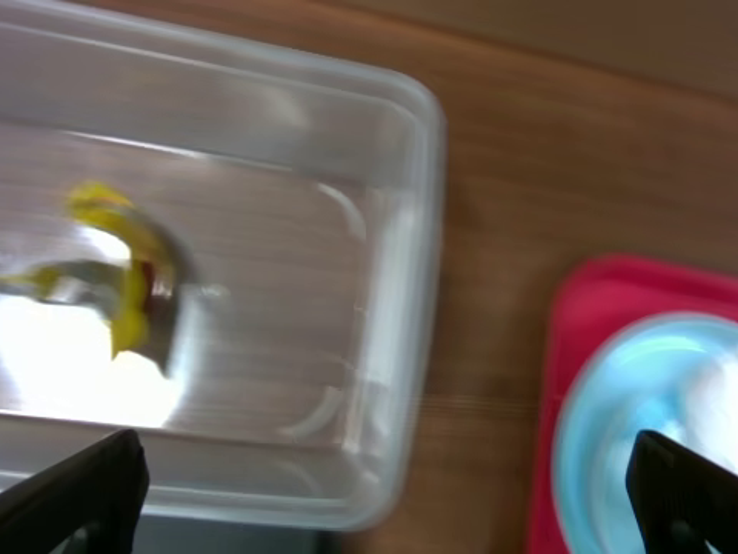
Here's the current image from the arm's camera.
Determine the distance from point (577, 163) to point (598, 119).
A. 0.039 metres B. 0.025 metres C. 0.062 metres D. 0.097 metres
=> A
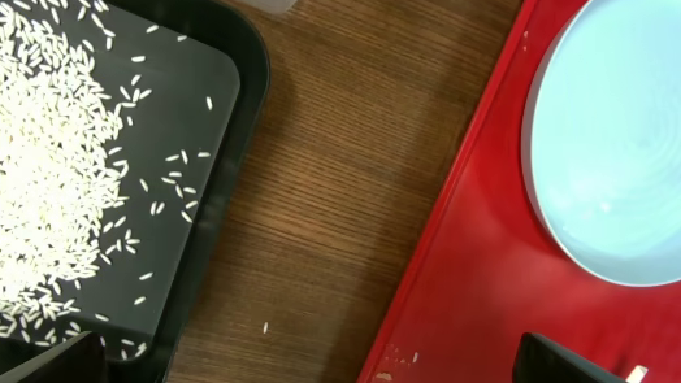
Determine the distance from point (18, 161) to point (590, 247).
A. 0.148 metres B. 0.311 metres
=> B
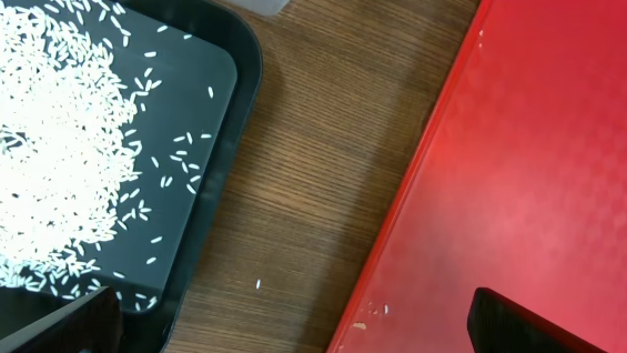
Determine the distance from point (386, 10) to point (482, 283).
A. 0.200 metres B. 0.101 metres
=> A
